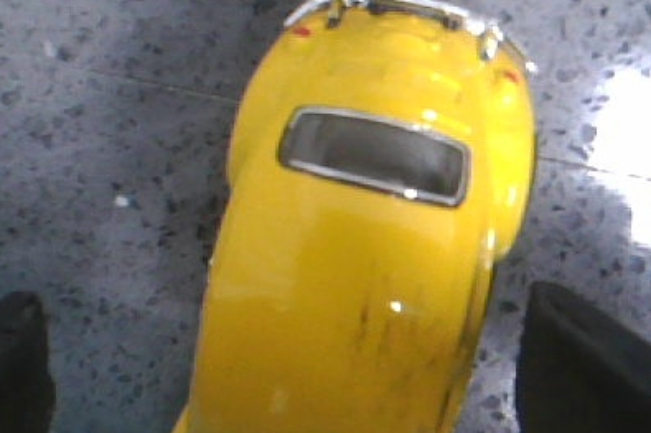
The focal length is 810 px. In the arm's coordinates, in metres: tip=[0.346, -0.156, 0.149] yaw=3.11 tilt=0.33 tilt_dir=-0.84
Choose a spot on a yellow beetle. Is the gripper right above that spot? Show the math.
Yellow beetle: at (348, 305)
Where the gripper would land: (273, 385)
Gap right in the image: about 0.010 m
Gap up in the image: about 0.016 m
Image right, in the arm's axes = (cos(yaw), sin(yaw)) = (cos(3.11), sin(3.11)) = (-1.000, 0.032)
Image up, in the arm's axes = (-sin(yaw), cos(yaw)) = (-0.032, -1.000)
Move = gap right * image right + gap up * image up = 0.010 * (-1.000, 0.032) + 0.016 * (-0.032, -1.000) = (-0.011, -0.016) m
Goal = tip + move = (0.346, -0.156) + (-0.011, -0.016) = (0.335, -0.172) m
Distance to move = sqrt((-0.011)^2 + (-0.016)^2) = 0.019 m
Lined up (within 0.02 m)? 0.019 < 0.02, so yes
